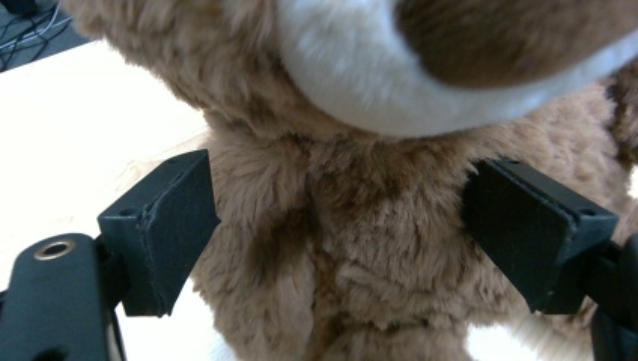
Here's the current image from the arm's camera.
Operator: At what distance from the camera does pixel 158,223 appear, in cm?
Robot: about 7.2 cm
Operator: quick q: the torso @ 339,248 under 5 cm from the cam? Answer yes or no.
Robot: no
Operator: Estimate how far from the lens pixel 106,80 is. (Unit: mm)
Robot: about 278 mm
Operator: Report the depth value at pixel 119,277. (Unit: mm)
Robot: about 69 mm
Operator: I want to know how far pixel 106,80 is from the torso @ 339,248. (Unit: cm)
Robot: about 28.2 cm
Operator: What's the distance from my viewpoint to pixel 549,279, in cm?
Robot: about 7.1 cm
